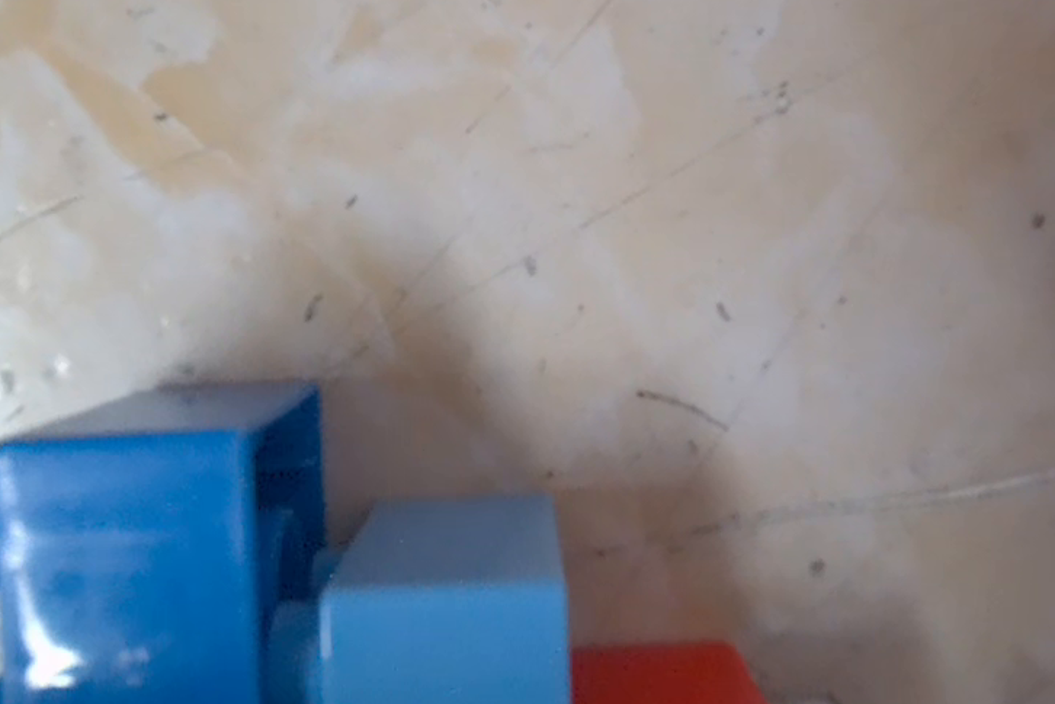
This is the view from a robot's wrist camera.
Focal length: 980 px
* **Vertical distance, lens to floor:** 10.7 cm
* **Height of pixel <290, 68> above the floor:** 0.0 cm
